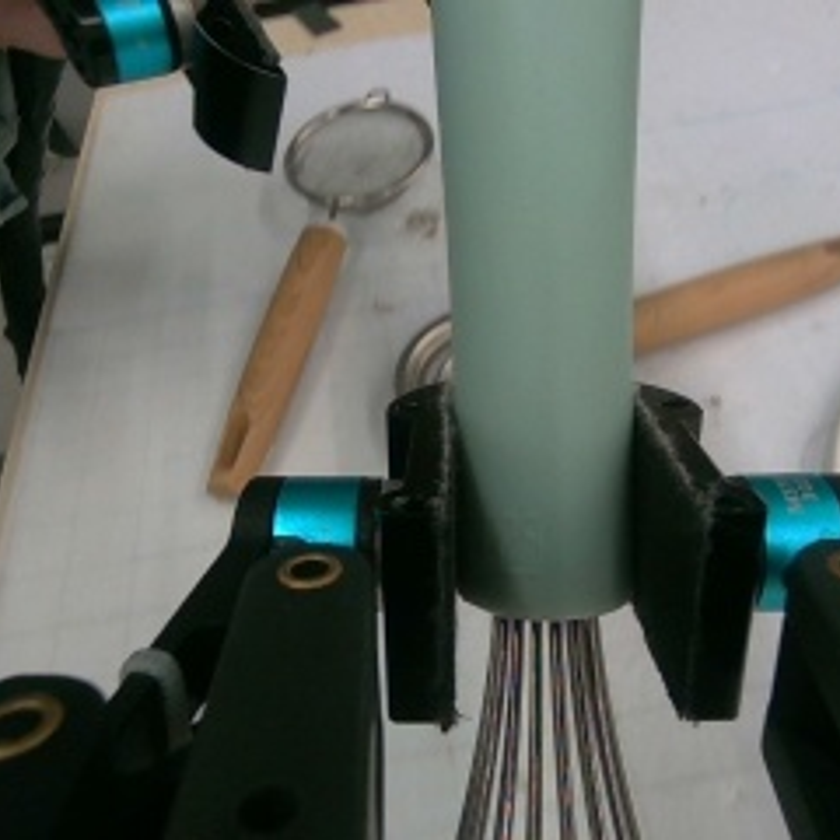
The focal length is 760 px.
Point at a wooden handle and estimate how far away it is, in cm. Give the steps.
Position in the image: (281, 358)
Endpoints: (249, 350), (301, 371)
Size in pixels = √((301 - 249)² + (371 - 350)²) = 56 px
Actual size ≈ 2.1 cm
Depth = focal length · actual size / size in pixels = 760 · 2.1 / 56 = 28.5 cm
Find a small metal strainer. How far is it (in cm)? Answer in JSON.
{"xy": [365, 148], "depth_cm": 38.8}
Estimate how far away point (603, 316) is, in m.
0.083
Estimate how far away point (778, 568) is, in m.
0.073
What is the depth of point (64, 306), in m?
0.338
